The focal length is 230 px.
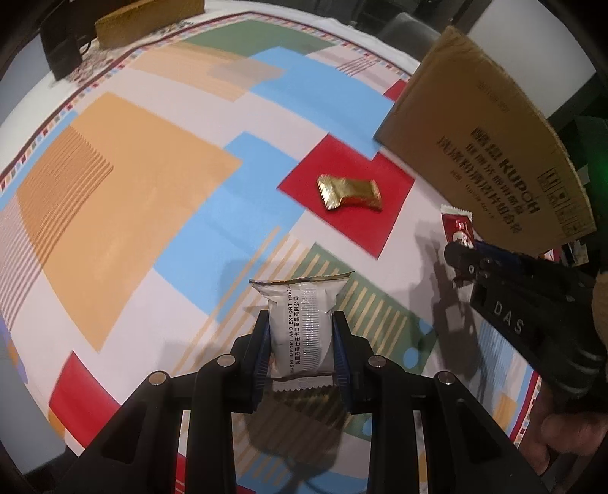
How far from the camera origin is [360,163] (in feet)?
0.66

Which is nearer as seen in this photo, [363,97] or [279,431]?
[279,431]

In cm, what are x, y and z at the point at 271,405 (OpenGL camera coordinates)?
(-2.0, -9.7, -13.1)

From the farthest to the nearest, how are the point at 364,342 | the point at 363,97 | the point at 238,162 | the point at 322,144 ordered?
the point at 363,97 > the point at 322,144 > the point at 238,162 > the point at 364,342

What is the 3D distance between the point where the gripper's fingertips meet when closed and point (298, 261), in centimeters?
4.6

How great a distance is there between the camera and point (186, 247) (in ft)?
0.49

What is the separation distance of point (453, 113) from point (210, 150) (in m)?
0.21

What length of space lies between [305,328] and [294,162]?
0.466 ft

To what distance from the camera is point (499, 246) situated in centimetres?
20.1

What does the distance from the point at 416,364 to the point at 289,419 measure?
10.8 centimetres

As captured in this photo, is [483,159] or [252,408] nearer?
[252,408]

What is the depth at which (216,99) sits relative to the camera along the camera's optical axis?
0.19 m

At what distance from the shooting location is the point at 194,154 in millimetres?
169

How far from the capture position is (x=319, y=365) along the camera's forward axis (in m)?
0.10

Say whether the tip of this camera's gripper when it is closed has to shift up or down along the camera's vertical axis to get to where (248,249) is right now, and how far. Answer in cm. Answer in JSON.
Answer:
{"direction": "up", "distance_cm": 4.1}

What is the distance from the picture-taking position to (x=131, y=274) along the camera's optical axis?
0.13m

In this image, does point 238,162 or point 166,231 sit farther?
point 238,162

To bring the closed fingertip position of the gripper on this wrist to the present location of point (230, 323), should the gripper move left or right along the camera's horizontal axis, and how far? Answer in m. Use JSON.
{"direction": "left", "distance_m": 0.045}

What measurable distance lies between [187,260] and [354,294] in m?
0.12

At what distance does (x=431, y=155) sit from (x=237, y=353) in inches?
9.01

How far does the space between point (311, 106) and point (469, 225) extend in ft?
0.64

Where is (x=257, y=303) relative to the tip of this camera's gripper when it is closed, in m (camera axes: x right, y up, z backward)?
(-0.029, 0.005, -0.019)

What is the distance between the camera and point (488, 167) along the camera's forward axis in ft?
0.49

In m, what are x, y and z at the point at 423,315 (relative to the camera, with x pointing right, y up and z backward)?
(0.102, -0.048, -0.173)

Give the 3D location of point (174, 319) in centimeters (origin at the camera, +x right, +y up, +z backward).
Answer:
(-8.3, -4.0, -13.4)

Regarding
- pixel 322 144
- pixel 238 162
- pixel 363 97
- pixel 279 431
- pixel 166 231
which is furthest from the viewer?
pixel 363 97

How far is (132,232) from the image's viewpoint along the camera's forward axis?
0.14 m
